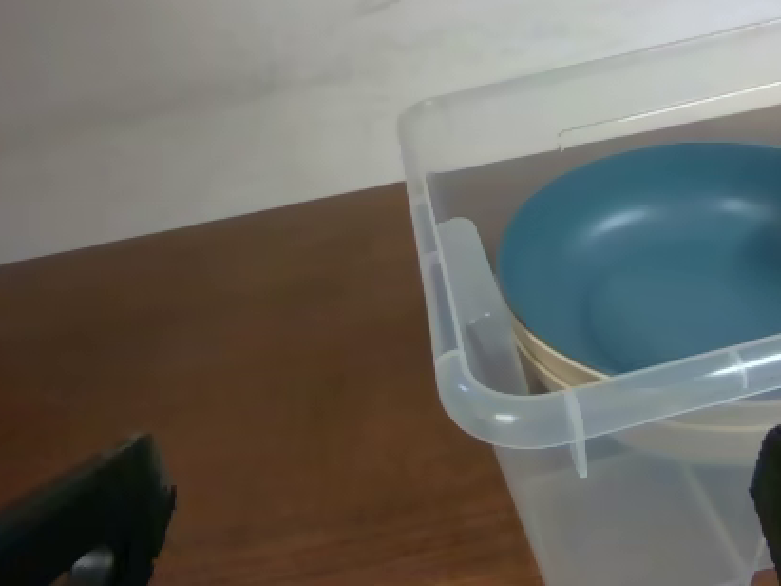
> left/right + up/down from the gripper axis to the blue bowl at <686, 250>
right by 13.2 centimeters, down by 9.4 centimeters
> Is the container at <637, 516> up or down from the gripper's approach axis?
down
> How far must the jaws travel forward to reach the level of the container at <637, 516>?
about 11.1 centimeters
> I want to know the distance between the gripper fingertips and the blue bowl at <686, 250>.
about 30.8 centimeters
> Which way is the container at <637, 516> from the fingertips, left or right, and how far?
right by 7.2 centimeters
